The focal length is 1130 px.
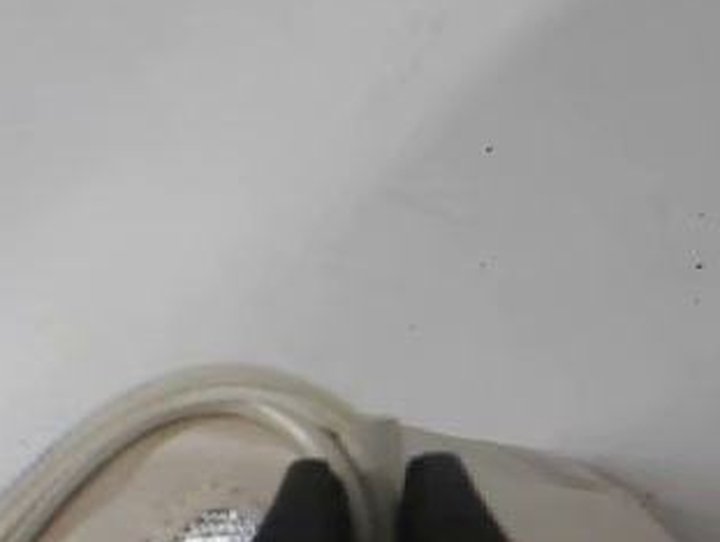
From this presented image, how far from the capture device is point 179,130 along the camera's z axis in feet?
0.958

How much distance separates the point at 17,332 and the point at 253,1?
110 millimetres

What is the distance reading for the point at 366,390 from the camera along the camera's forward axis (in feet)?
0.805

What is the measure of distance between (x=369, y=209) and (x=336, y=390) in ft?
0.135

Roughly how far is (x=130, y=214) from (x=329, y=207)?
0.204ft

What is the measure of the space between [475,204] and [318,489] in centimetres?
14.3

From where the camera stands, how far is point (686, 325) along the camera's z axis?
21.0 centimetres

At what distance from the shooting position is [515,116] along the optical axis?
0.239 m

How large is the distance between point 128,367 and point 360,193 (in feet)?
0.249

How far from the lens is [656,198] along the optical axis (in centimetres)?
21.8

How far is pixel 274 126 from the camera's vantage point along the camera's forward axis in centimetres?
27.5

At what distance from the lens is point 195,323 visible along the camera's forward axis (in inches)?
10.88

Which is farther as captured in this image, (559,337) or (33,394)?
(33,394)

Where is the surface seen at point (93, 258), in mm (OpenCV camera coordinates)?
(-70, -3, 300)

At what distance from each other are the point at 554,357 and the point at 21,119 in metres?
0.179

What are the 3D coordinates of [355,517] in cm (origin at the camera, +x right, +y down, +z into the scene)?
(0.0, 2.3, 10.4)

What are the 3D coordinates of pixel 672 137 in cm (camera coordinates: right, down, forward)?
(6.0, -2.6, 21.8)

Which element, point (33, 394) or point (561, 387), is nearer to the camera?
point (561, 387)

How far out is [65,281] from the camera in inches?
11.97

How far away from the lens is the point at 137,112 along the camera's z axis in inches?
11.88
